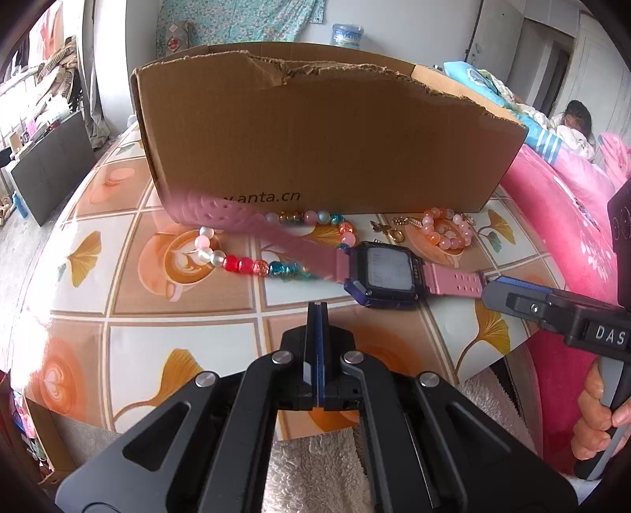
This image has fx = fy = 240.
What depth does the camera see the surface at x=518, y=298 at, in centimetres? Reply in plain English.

That's 10.4 centimeters.

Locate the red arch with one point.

I don't see the red arch anywhere in the frame.

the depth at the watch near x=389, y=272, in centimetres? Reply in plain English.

It's 13.9 centimeters away.

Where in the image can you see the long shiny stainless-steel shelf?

The camera can't see the long shiny stainless-steel shelf from here.

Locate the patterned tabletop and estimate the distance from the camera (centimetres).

x=189, y=339, 11.0 centimeters

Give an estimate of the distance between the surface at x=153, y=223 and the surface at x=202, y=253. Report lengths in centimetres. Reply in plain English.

Just about 5.8 centimeters.

